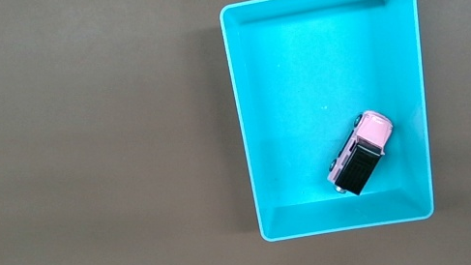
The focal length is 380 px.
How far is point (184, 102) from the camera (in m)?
0.589
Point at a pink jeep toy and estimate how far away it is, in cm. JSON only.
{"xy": [356, 161], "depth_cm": 55.3}
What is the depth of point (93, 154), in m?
0.611
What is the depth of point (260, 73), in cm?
57.8
